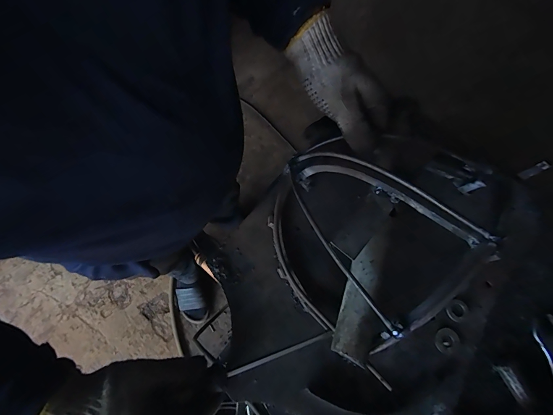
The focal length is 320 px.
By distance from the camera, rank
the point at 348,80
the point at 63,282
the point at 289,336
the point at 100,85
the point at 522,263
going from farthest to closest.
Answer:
the point at 63,282, the point at 522,263, the point at 289,336, the point at 348,80, the point at 100,85

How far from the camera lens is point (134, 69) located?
0.20m

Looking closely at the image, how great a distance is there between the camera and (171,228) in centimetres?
30.3

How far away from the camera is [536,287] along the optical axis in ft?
1.40

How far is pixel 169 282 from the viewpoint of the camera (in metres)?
1.16

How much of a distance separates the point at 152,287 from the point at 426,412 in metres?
1.02

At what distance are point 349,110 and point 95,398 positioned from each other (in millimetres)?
346

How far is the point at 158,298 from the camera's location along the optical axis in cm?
113.7

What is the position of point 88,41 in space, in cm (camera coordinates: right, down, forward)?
(-10.7, -9.4, 17.0)

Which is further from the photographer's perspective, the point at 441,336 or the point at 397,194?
the point at 441,336

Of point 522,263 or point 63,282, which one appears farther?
point 63,282

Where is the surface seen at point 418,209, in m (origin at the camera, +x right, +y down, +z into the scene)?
(0.124, 0.002, 0.294)

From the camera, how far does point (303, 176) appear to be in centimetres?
38.0

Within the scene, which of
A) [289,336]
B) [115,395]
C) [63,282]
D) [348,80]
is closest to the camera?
[115,395]

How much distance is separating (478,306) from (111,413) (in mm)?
399

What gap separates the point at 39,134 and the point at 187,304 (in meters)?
1.02

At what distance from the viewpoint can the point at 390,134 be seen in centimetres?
34.3

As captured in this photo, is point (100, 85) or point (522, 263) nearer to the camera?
point (100, 85)

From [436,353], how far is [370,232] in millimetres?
177

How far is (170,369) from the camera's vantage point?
29.0 centimetres

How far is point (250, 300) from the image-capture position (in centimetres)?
35.3

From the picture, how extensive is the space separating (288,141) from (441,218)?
1116 mm

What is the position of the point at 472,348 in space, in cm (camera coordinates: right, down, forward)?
(21.4, 15.6, 37.4)
